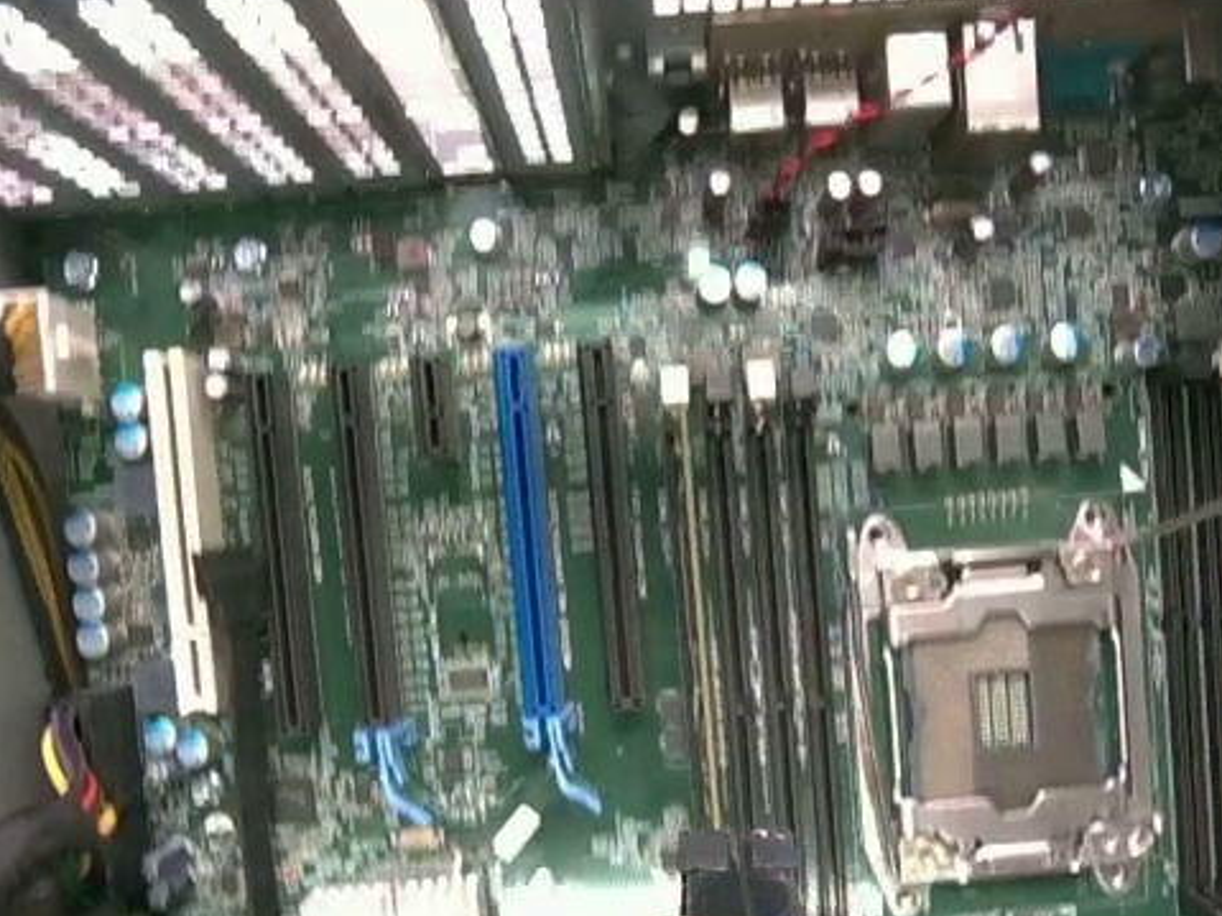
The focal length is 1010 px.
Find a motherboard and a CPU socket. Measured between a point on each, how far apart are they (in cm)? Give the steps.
Motherboard: pixel (539, 537), depth ≈ 24.7 cm
CPU socket: pixel (1003, 753), depth ≈ 25.6 cm
Offset in the image plane ≈ 12.9 cm
Depth offset = 25.6 - 24.7 = 0.9 cm
Distance = √(offset in the image plane² + depth offset²) = √(12.9² + 0.9²) = 12.9 cm
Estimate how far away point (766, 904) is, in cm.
13.1
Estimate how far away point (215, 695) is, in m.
0.238
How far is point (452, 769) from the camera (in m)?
0.253
